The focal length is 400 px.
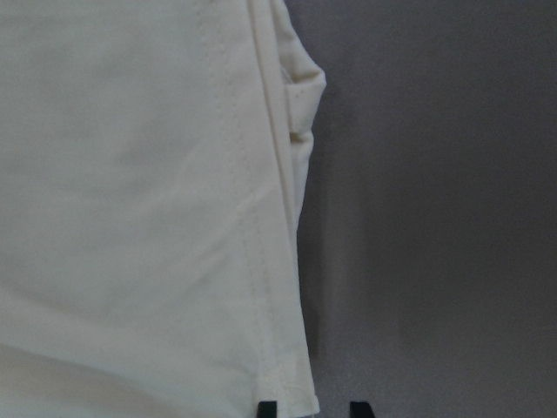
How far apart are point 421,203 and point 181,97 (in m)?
0.107

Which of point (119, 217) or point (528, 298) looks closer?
point (119, 217)

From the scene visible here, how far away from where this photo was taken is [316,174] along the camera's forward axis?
0.165 meters

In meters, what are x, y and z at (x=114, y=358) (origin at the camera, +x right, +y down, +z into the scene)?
(-0.062, 0.056, 0.150)

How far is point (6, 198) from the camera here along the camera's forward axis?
14.2 centimetres

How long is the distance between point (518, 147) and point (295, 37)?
0.355 ft

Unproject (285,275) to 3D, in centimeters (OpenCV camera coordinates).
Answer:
(0.3, 2.7, 16.0)

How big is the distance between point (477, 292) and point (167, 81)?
0.522ft

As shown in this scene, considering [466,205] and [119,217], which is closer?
[119,217]

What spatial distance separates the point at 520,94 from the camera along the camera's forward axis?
0.571 ft

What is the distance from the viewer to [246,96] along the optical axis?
0.491 ft

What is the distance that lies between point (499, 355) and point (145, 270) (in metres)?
0.164

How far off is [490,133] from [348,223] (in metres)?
0.073

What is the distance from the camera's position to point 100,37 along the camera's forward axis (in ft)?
0.465

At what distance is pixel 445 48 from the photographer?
6.54 inches

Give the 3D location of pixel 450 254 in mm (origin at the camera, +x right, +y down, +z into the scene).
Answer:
(75, 21, 178)

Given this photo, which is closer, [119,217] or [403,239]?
[119,217]

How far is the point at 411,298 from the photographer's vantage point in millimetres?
177

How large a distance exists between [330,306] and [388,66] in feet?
0.335

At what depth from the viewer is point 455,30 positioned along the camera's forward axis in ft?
0.545

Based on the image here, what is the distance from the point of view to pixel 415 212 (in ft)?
0.566
